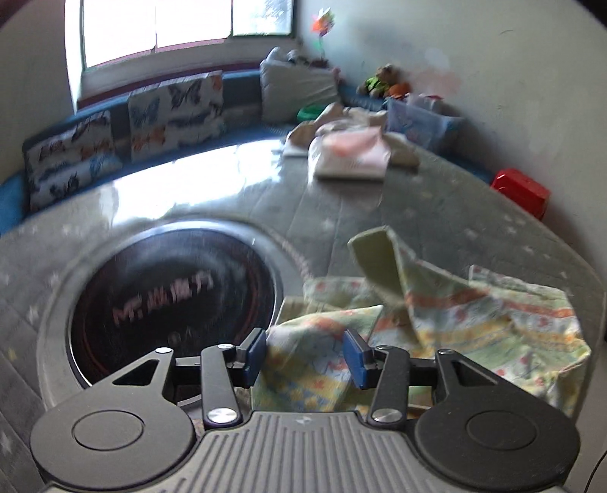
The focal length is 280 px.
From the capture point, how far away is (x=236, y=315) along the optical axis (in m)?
0.243

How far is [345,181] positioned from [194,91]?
1.517m

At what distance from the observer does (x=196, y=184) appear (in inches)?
16.27

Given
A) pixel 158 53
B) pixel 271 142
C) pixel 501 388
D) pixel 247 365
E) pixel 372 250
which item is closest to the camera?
pixel 501 388

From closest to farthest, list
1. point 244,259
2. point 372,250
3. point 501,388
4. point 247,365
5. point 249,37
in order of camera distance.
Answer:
point 501,388 < point 247,365 < point 372,250 < point 244,259 < point 249,37

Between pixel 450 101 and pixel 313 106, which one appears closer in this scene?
pixel 450 101

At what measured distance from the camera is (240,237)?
320 millimetres

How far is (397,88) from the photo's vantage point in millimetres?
1569

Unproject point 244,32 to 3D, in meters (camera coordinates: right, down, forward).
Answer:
(-0.582, -2.250, 1.959)

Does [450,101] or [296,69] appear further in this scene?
[296,69]

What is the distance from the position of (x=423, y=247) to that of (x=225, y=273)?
0.749 ft

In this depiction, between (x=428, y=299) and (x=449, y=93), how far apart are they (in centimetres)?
175.7

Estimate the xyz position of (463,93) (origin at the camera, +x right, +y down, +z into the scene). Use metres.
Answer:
(0.954, -1.037, 1.259)

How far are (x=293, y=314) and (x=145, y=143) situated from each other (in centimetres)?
162.8

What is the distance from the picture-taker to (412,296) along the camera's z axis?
0.222 meters

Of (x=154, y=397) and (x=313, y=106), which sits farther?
(x=313, y=106)

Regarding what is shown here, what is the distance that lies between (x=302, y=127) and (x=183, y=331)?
0.472 metres

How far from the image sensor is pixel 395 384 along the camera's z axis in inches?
2.92

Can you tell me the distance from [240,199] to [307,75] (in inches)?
72.03

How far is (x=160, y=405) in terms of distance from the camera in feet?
0.198

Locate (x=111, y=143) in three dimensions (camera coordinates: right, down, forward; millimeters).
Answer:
(-1146, -723, 1252)

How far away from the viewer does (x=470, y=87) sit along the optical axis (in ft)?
3.939

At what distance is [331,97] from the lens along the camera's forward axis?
5.813ft
